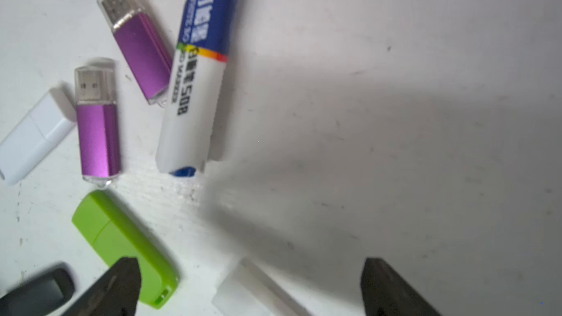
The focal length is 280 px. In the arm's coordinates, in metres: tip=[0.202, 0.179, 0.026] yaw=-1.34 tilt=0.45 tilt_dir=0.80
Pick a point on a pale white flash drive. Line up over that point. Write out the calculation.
Pale white flash drive: at (270, 306)
Going straight down, the gripper lands at: (256, 240)
Offset right in the picture ≈ 0.007 m
Offset up in the picture ≈ -0.025 m
Picture right, in the arm's axes = (cos(yaw), sin(yaw)) = (cos(-1.34), sin(-1.34)) = (0.229, -0.973)
Picture up, in the arm's axes = (-sin(yaw), cos(yaw)) = (0.973, 0.229)
Move = offset right · picture right + offset up · picture up = 0.007 · (0.229, -0.973) + (-0.025) · (0.973, 0.229) = (-0.023, -0.013) m
New position = tip + move = (0.202, 0.179) + (-0.023, -0.013) = (0.179, 0.166) m
Length of the move = √((-0.023)² + (-0.013)²) = 0.026 m
Lined up to begin with (within 0.02 m)? 0.026 ≥ 0.02, so no
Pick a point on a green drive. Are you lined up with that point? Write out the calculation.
Green drive: at (121, 238)
Going straight down, the gripper lands at: (256, 240)
Offset right in the picture ≈ -0.060 m
Offset up in the picture ≈ -0.003 m
Picture right, in the arm's axes = (cos(yaw), sin(yaw)) = (cos(-1.34), sin(-1.34)) = (0.229, -0.973)
Picture up, in the arm's axes = (-sin(yaw), cos(yaw)) = (0.973, 0.229)
Move = offset right · picture right + offset up · picture up = -0.060 · (0.229, -0.973) + (-0.003) · (0.973, 0.229) = (-0.017, 0.058) m
New position = tip + move = (0.202, 0.179) + (-0.017, 0.058) = (0.185, 0.237) m
Length of the move = √((-0.017)² + 0.058²) = 0.060 m
Lined up (within 0.02 m)? 0.060 ≥ 0.02, so no
